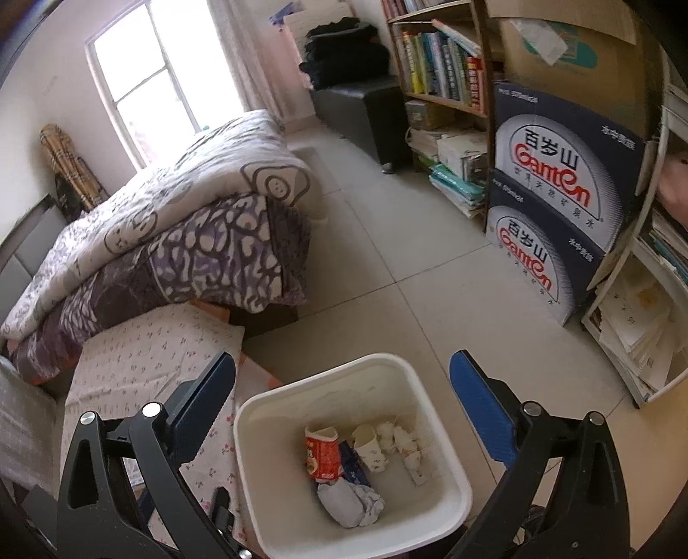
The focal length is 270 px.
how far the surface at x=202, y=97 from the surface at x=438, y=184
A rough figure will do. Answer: approximately 219 cm
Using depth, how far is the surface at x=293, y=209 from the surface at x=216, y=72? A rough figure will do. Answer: approximately 213 cm
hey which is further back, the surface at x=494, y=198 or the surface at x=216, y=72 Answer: the surface at x=216, y=72
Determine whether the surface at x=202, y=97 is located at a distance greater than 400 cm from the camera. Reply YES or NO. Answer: NO
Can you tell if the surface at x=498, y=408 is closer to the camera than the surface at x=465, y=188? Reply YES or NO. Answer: YES
